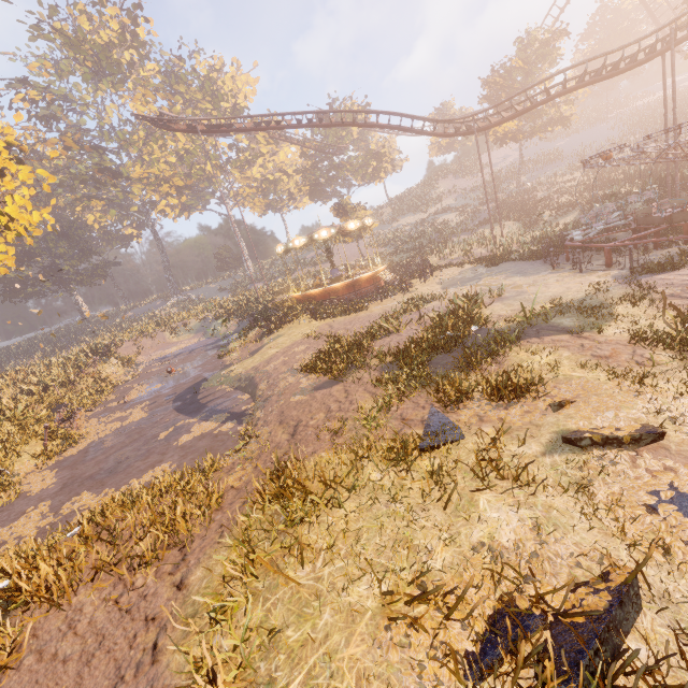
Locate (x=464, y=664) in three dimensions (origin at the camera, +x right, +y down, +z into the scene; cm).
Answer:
(94, 250, 268)

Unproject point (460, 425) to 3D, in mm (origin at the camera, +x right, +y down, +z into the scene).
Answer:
(2074, 1443, 6117)

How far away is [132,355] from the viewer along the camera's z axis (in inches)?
1123

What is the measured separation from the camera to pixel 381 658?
8.93 feet

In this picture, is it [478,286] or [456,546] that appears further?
[478,286]

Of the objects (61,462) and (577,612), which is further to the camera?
(61,462)

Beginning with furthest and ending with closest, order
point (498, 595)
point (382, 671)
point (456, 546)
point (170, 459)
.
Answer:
point (170, 459) → point (456, 546) → point (498, 595) → point (382, 671)

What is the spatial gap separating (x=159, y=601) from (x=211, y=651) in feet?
6.56

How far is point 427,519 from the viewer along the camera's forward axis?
4.24 metres

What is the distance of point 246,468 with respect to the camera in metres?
7.46

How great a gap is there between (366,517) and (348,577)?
872mm

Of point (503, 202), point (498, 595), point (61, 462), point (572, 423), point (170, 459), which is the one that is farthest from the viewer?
point (503, 202)

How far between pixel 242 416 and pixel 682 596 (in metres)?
9.96

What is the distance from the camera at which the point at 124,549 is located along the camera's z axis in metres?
5.52

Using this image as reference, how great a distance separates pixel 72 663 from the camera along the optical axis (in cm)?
402

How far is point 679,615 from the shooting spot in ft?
9.75

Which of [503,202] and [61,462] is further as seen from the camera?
[503,202]

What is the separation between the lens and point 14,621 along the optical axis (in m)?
4.57

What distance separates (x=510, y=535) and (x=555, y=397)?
3152mm

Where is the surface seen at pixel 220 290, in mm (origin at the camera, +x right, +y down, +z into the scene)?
(-20585, -8899, 57531)

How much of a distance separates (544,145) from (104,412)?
74.4 m

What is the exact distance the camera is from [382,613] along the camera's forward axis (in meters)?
3.11

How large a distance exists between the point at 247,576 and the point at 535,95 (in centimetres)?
3069
